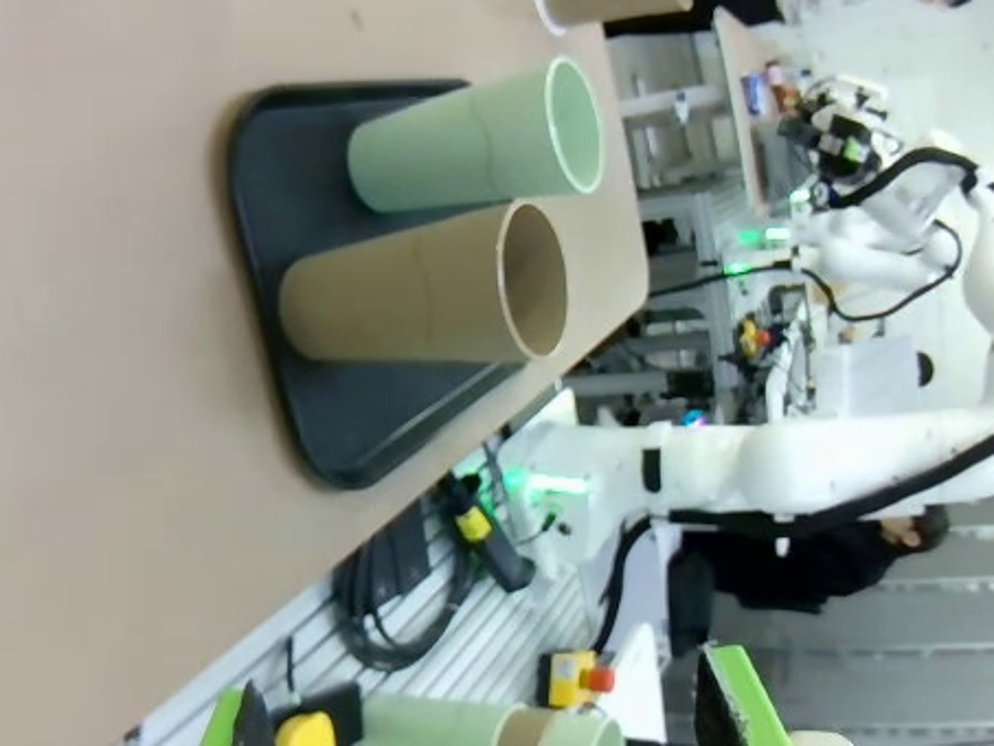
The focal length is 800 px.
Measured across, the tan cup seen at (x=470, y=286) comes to 7.2 centimetres.
